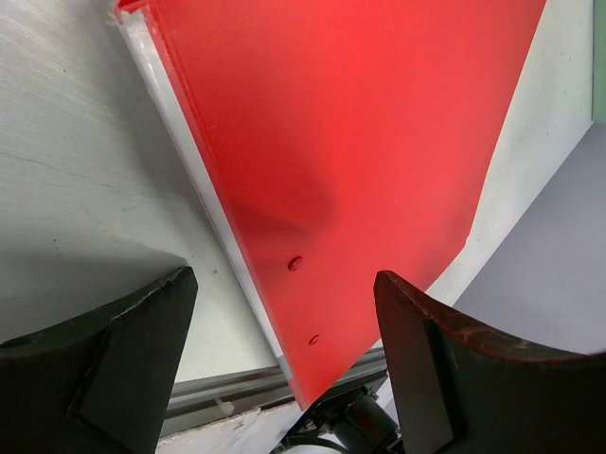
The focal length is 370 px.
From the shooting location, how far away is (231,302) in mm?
182

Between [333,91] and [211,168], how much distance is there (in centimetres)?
5.3

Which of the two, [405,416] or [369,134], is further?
[369,134]

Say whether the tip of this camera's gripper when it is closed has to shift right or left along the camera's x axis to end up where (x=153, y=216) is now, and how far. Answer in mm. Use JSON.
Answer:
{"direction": "left", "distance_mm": 42}

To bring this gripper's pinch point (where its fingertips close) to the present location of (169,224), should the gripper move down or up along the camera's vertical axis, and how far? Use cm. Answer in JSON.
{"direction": "up", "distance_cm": 1.9}

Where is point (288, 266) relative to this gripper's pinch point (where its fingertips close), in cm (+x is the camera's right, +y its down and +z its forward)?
(0.2, 0.0, 2.0)

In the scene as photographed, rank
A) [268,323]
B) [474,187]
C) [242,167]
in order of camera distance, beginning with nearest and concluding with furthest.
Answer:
[242,167], [268,323], [474,187]

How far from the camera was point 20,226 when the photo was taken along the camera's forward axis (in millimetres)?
98

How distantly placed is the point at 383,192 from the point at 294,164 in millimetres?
80

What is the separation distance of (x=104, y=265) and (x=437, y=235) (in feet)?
0.89

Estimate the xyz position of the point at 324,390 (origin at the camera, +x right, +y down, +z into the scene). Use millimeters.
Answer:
(24, 135, 313)

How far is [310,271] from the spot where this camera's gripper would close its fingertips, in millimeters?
40

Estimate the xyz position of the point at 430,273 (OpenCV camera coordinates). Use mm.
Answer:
(131, 42, 362)

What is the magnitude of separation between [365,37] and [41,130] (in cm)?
10.2

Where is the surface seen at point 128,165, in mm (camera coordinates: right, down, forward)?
(-49, -19, 108)

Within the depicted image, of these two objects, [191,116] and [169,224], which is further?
[169,224]

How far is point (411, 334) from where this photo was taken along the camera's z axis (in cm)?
9.7

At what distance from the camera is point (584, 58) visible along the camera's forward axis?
1.122ft

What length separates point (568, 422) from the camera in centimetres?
4.5

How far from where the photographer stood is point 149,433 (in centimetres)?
10.4

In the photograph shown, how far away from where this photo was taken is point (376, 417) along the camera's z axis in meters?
0.42

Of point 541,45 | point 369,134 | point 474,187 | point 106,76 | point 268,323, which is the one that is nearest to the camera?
point 106,76

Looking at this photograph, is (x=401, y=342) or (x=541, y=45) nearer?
(x=401, y=342)

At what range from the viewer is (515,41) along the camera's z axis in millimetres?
223

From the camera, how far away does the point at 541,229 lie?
1.986 feet

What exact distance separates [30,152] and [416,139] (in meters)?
0.17
